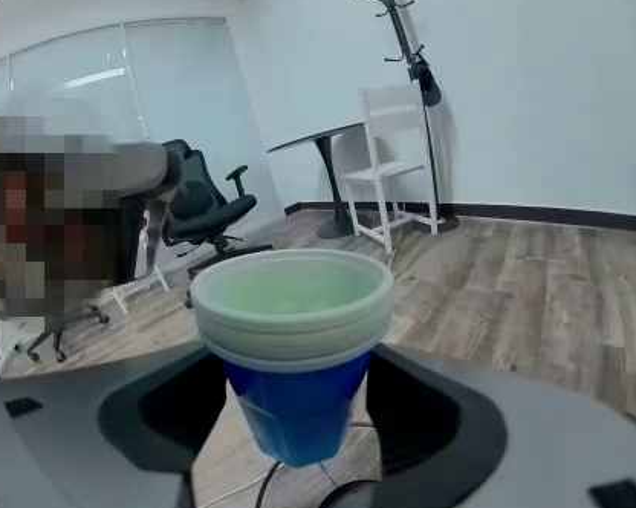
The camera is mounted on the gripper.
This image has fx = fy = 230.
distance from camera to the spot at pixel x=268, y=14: 1.5 m
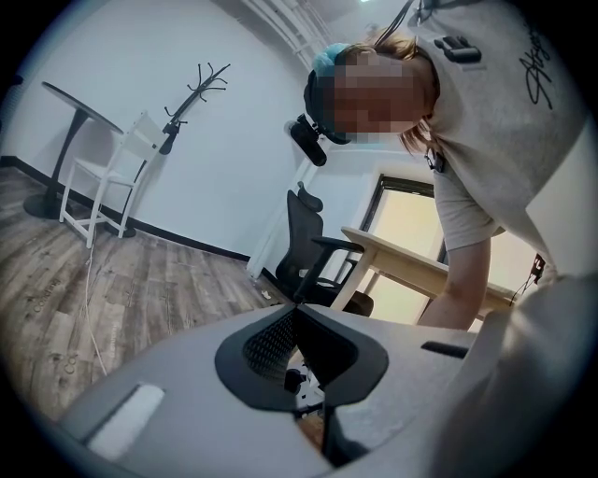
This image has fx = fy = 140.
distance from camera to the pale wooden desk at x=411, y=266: 0.4 m
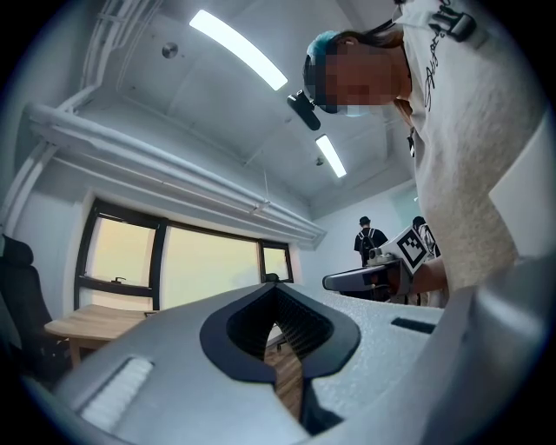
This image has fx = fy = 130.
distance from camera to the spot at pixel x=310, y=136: 2.2 m
